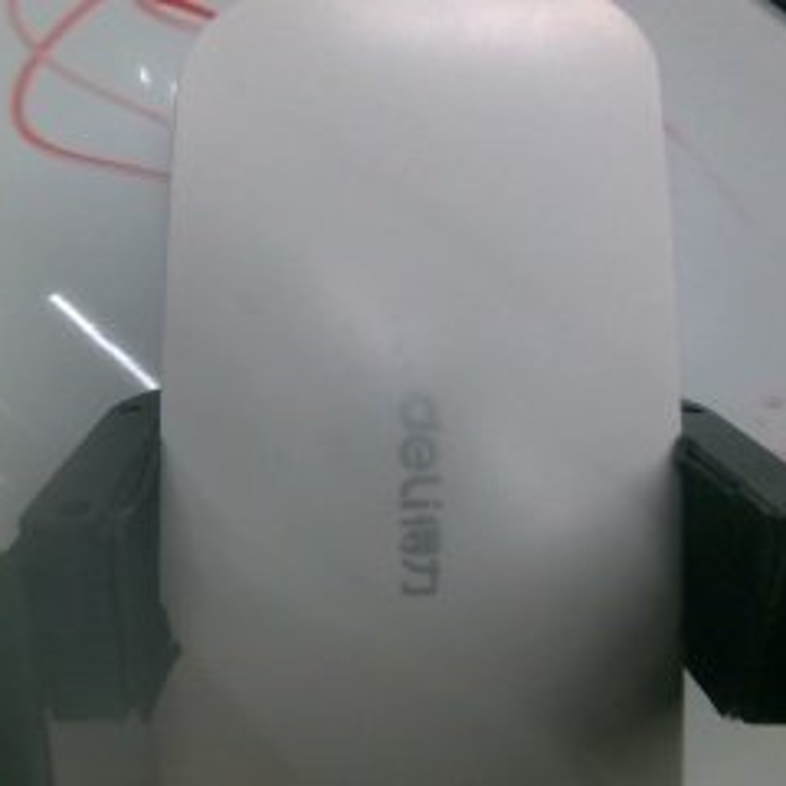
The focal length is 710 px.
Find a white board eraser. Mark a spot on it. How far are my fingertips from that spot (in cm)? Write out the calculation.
Where the fingertips would meet: pixel (392, 434), depth: about 11.2 cm
White board eraser: pixel (420, 371), depth: about 8.2 cm
Ahead = object depth - fingertip depth = 8.2 - 11.2 = -3.0 cm
Right of the fingertips: about 0.1 cm
Down from the fingertips: about -0.9 cm
Total distance = sqrt(ahead^2 + right^2 + down^2) = sqrt((-3.0)^2 + 0.1^2 + (-0.9)^2) = 3.1 cm
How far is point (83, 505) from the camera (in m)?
0.072
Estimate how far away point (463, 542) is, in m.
0.081
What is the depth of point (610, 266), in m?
0.084
